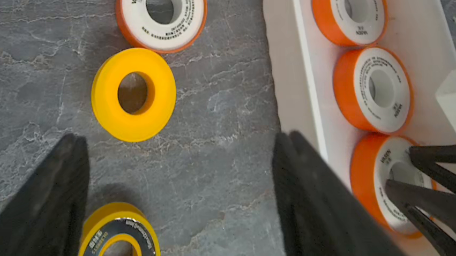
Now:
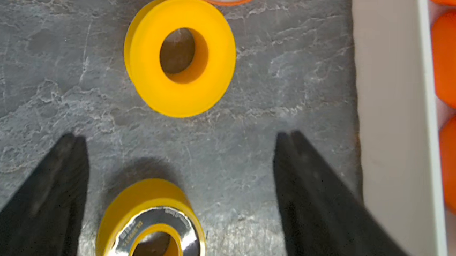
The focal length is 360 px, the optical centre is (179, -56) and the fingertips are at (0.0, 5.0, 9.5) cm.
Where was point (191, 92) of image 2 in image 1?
[143, 120]
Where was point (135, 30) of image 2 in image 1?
[98, 76]
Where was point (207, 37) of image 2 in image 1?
[153, 78]
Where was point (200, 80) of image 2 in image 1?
[150, 111]
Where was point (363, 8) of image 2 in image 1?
[275, 52]
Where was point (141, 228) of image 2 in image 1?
[107, 238]
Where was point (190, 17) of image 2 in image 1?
[140, 63]
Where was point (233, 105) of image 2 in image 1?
[180, 137]
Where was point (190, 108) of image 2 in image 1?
[143, 133]
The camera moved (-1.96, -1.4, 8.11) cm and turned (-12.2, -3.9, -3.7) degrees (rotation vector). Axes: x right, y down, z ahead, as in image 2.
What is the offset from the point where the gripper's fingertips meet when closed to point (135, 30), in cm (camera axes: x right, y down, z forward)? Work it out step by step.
Same point in image 1: (98, 76)
Lens distortion: small, but non-square pixels can throw off triangulation
Depth ~ 18.6 cm
Right of the camera ~ -2.3 cm
Down from the camera ~ 4.2 cm
From the fingertips = (right, down, depth) - fingertips = (-2.3, 4.2, 18.6) - (0.0, 5.0, 9.5) = (-2.3, -0.8, 9.1) cm
Between the fingers? no
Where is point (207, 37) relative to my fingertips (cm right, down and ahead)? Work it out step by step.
Same point in image 1: (153, 78)
Lens distortion: small, but non-square pixels can throw off triangulation
Depth ~ 19.3 cm
Right of the camera ~ 1.5 cm
Down from the camera ~ 4.7 cm
From the fingertips = (right, down, depth) - fingertips = (1.5, 4.7, 19.3) - (0.0, 5.0, 9.5) = (1.5, -0.3, 9.8) cm
Between the fingers? no
